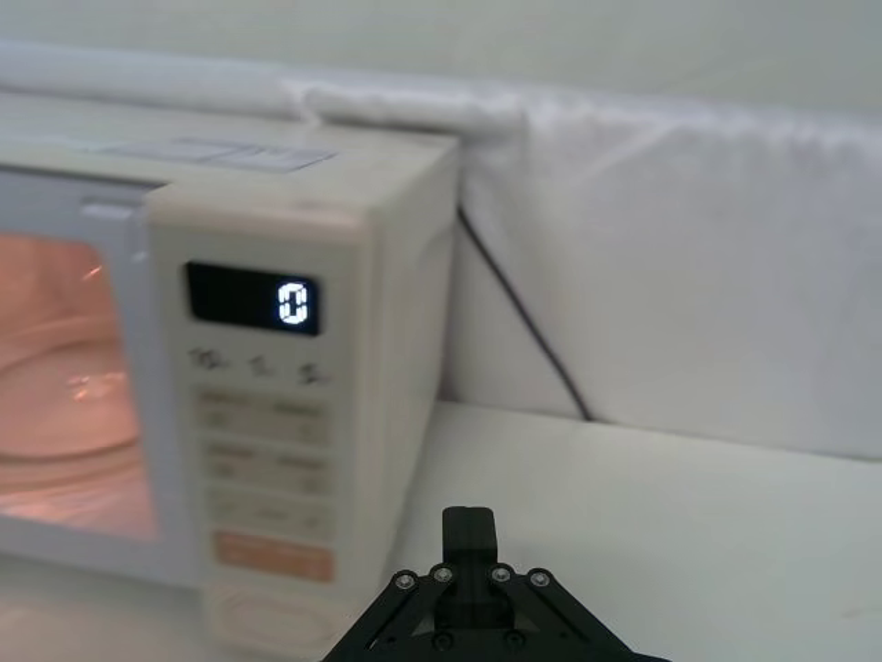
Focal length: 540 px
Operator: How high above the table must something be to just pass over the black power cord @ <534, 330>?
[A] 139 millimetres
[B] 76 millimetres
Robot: A
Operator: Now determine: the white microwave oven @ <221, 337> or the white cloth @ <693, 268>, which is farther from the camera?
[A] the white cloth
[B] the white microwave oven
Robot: A
